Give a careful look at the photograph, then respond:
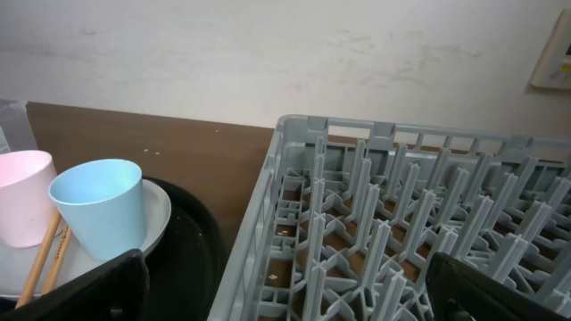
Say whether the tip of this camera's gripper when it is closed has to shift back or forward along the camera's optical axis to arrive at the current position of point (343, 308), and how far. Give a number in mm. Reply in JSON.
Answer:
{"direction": "forward", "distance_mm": 151}

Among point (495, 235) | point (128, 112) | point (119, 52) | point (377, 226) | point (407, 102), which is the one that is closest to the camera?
point (377, 226)

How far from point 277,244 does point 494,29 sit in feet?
1.692

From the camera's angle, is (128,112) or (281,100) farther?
(128,112)

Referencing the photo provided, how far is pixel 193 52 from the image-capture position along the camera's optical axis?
594 millimetres

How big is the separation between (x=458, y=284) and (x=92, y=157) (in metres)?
0.565

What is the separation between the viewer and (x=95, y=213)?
252mm

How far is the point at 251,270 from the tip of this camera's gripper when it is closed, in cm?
13.4

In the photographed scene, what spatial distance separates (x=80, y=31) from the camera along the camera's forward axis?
61.1 centimetres

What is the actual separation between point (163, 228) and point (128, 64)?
1.541ft

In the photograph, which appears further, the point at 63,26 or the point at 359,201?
the point at 63,26

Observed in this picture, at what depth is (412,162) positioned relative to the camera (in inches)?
16.97

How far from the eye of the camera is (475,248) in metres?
0.333

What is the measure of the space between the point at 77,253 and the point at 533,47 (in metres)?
0.739

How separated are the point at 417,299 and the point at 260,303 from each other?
14.2 cm

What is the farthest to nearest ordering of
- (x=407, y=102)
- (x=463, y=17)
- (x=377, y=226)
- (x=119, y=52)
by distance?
(x=119, y=52), (x=407, y=102), (x=463, y=17), (x=377, y=226)

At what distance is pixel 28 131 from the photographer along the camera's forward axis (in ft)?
1.379

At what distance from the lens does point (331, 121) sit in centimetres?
42.5

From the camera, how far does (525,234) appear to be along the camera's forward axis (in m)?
0.292

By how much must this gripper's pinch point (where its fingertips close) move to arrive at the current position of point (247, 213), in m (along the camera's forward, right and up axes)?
(0.136, -0.028, -0.008)

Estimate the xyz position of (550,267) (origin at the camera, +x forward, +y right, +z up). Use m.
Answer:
(0.301, 0.281, -0.114)

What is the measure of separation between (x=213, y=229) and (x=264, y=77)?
0.365 metres

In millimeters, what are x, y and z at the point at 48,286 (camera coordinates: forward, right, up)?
(240, -196, -106)

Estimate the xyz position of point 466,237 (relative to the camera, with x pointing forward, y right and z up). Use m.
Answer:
(0.301, 0.192, -0.082)

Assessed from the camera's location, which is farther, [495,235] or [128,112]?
[128,112]

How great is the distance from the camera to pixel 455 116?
571 mm

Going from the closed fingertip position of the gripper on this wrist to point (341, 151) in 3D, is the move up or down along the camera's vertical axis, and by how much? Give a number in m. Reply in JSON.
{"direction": "up", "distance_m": 0.048}
